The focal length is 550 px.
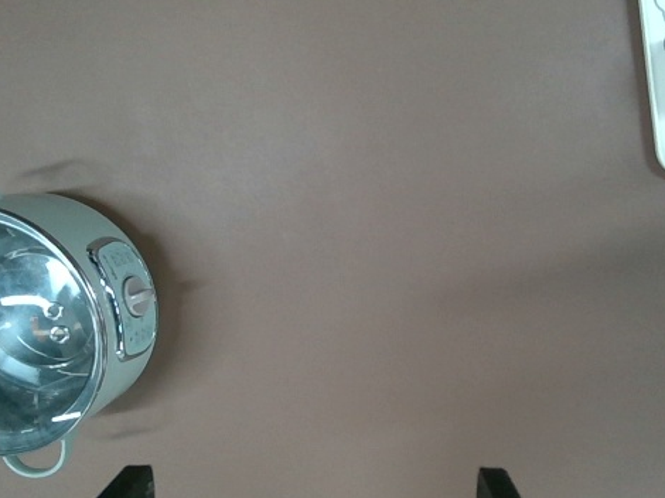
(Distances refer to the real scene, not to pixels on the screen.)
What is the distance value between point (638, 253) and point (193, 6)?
53.3cm

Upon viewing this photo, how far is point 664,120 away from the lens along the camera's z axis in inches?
21.70

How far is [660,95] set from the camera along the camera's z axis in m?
0.549

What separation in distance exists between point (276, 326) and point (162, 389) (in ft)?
0.528

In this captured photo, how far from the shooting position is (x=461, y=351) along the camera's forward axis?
1.980ft

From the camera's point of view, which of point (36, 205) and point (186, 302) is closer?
point (36, 205)

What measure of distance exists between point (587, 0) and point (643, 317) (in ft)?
1.089

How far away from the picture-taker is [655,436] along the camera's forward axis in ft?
1.952

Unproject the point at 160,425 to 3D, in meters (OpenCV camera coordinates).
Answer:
(-0.206, 0.212, 0.649)

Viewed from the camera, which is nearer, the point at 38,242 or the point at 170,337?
the point at 38,242

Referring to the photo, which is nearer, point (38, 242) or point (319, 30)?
point (38, 242)

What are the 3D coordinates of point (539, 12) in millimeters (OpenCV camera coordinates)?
(206, -234, 553)

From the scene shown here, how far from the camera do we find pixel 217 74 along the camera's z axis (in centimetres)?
59.0

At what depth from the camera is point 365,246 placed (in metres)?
0.599

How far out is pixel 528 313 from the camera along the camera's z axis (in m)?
0.591

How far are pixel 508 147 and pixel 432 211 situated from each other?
102 mm

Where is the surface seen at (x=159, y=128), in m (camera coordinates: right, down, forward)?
(-0.185, -0.128, 0.603)

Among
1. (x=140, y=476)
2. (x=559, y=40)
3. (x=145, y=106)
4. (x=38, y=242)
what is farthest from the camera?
(x=145, y=106)

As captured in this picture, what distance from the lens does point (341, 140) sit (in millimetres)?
587

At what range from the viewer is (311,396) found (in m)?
0.626

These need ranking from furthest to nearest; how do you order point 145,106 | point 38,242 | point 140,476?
point 145,106, point 38,242, point 140,476

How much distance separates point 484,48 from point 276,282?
0.326 metres

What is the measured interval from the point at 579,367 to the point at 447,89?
1.096 ft
